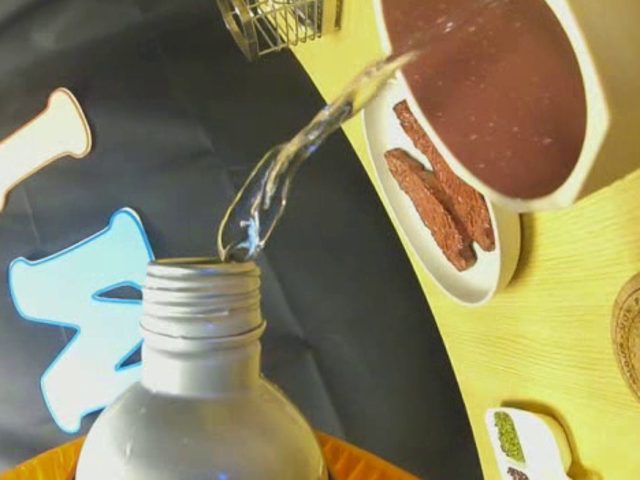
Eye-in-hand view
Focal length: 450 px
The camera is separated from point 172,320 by 0.09 m.
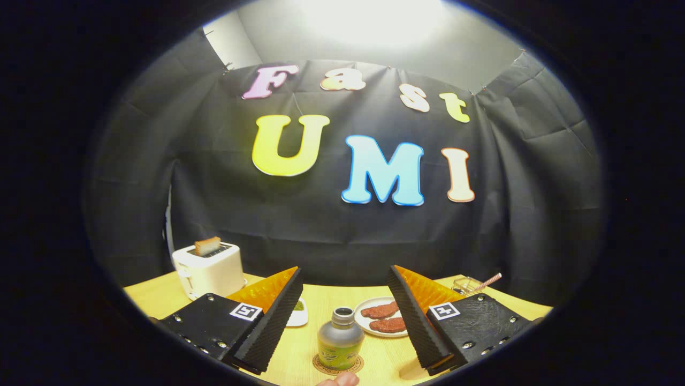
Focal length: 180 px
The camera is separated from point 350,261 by 0.59 m.
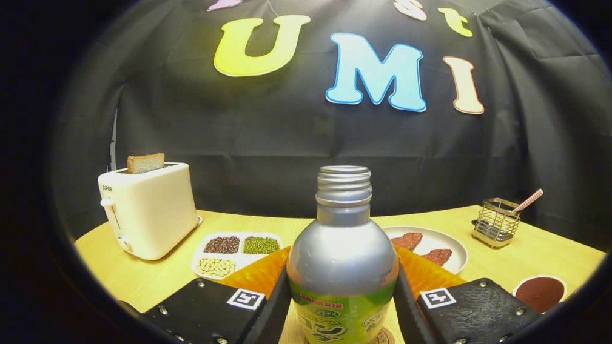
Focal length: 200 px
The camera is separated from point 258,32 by 0.48 m.
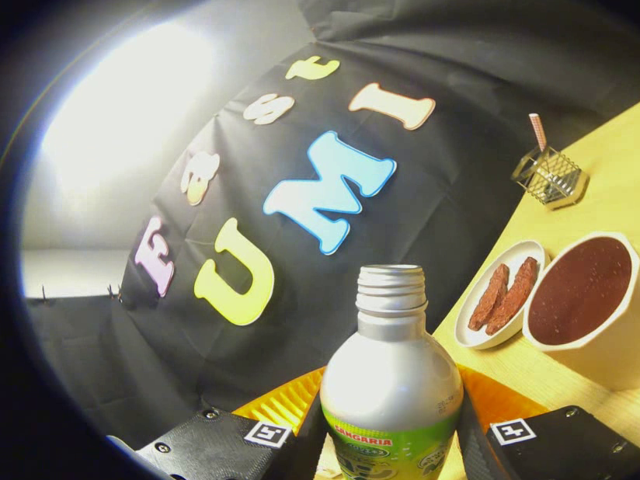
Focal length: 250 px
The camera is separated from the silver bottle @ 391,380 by 0.08 m.
